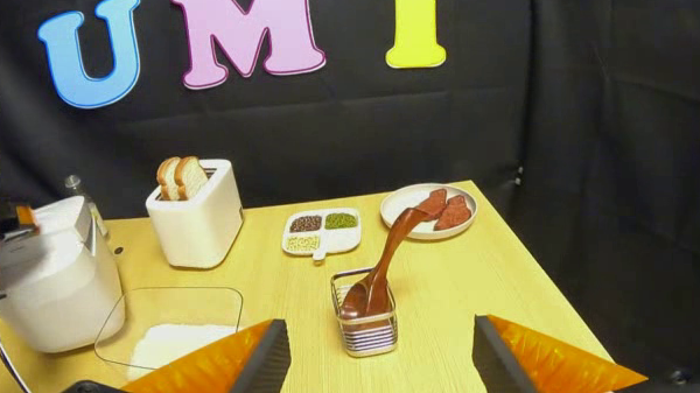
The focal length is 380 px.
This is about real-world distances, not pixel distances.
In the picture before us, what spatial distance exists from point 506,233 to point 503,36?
60.7 centimetres

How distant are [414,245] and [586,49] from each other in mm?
689

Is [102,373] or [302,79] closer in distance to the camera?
[102,373]

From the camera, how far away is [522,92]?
3.104 feet

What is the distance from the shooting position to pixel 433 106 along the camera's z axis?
3.097 feet

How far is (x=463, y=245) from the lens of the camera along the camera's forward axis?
0.678m

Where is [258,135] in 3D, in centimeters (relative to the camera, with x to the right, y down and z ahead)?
(-23.8, -17.3, 93.7)

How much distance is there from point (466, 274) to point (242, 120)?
672 millimetres

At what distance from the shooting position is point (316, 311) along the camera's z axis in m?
0.575

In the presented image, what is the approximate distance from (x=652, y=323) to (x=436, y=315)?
26.78 inches

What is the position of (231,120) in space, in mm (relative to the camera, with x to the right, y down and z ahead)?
(-305, -213, 908)

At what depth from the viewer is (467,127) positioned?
38.67 inches

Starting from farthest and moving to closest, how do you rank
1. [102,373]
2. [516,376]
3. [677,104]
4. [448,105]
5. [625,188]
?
[448,105] > [625,188] > [677,104] > [102,373] > [516,376]

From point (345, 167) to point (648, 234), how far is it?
0.813 m

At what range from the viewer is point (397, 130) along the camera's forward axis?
0.966 meters

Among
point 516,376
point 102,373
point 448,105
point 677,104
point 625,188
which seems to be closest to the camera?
point 516,376

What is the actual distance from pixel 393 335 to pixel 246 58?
75.8cm

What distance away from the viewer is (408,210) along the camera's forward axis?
485 mm

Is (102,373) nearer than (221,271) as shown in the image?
Yes

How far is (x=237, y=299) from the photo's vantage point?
0.615m

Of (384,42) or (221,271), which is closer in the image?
(221,271)

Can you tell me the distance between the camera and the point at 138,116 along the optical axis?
86.0cm

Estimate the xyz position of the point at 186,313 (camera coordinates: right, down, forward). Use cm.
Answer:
(-27.1, 22.3, 55.0)
